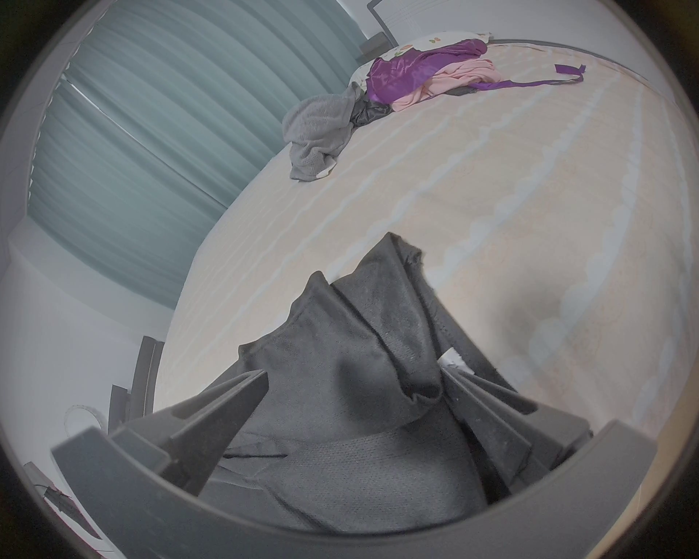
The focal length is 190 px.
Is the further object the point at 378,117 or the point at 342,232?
the point at 378,117

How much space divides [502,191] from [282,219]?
1.061 feet

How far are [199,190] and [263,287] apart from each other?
1.568m

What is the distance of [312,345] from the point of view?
0.146 m

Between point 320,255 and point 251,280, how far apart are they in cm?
15.6

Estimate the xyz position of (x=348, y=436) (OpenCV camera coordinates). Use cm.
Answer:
(0.0, 9.2, 9.0)

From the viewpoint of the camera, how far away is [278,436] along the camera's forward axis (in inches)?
4.54

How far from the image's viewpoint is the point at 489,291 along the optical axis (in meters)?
0.096

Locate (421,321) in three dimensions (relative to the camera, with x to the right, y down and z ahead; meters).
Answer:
(0.042, 0.024, 0.102)

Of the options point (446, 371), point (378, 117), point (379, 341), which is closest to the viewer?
point (446, 371)

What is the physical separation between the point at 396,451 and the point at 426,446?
16 millimetres

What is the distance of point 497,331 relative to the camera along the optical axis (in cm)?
8.5

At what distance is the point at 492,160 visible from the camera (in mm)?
130

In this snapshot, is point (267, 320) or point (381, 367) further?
point (267, 320)

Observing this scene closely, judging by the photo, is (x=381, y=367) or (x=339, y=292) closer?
(x=381, y=367)

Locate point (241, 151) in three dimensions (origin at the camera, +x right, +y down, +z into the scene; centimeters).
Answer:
(-78.0, -93.3, 110.0)

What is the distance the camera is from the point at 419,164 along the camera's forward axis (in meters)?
0.182

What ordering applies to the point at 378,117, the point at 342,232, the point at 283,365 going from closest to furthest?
1. the point at 283,365
2. the point at 342,232
3. the point at 378,117

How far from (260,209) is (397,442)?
1.777ft

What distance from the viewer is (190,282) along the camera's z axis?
2.453 ft

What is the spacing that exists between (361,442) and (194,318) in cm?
56.7

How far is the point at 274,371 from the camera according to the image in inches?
6.10

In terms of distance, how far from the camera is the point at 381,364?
10.2 cm
